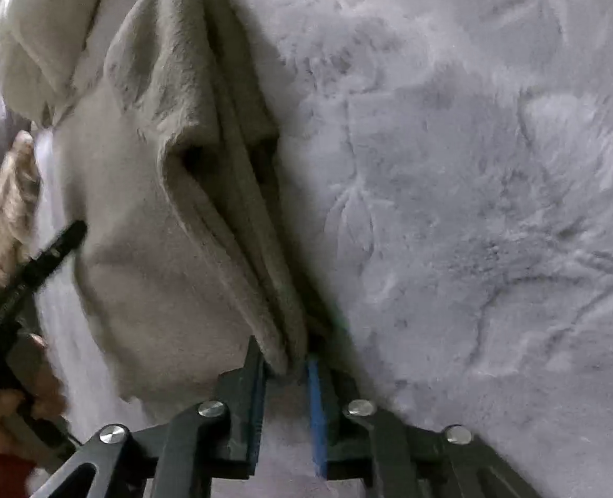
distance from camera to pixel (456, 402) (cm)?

8.6 cm

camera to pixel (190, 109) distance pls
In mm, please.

114 mm

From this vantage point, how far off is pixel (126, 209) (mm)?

168 mm

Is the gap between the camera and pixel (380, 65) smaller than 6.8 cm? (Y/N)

N

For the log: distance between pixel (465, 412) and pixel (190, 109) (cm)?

14.7 cm

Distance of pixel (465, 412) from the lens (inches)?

3.3 in

